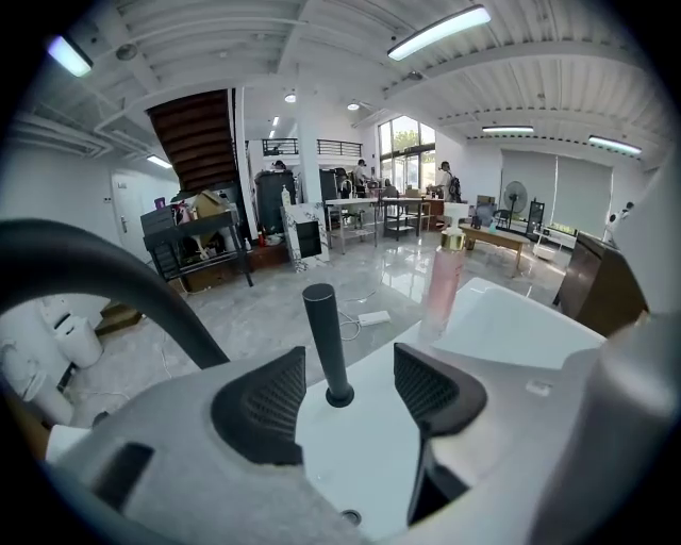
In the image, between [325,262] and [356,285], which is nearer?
[356,285]

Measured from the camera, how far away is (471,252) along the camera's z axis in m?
2.252

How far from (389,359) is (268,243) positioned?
2231mm

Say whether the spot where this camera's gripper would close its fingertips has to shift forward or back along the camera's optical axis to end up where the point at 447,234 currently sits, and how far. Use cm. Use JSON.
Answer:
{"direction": "forward", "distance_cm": 11.2}

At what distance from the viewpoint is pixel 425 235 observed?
3244 millimetres

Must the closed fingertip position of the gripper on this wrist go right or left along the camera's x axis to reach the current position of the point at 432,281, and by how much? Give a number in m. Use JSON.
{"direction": "right", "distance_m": 0.140}

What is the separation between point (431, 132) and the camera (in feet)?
14.889

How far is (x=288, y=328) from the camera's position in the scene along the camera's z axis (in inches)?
44.08

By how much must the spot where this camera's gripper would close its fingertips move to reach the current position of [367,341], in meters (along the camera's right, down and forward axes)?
(0.137, 0.419, 0.882)

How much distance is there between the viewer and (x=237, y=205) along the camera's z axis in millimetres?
2341

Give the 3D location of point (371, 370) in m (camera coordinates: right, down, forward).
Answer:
(0.045, 0.176, 0.248)

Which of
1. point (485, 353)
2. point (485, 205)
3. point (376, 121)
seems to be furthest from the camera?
point (376, 121)

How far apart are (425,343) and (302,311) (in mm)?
1147

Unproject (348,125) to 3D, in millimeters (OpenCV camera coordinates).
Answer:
(144, -7054, 6272)

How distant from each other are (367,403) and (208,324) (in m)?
1.561

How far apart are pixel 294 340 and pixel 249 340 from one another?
1.124ft

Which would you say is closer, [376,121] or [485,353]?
[485,353]

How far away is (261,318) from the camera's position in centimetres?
120.4

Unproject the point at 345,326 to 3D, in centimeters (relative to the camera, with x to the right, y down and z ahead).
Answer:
(-0.1, 41.2, 111.7)

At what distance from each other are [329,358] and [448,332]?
0.285 meters

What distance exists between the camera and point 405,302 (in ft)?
4.357

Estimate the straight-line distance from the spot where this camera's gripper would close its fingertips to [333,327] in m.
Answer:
0.038

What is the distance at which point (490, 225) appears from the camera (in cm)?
374.0

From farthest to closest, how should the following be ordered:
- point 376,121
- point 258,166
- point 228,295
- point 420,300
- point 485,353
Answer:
point 376,121 > point 258,166 > point 228,295 > point 420,300 > point 485,353

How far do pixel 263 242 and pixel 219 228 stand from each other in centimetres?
74.5

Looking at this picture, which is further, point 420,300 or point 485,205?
point 485,205

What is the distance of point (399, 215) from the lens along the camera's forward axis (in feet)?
9.199
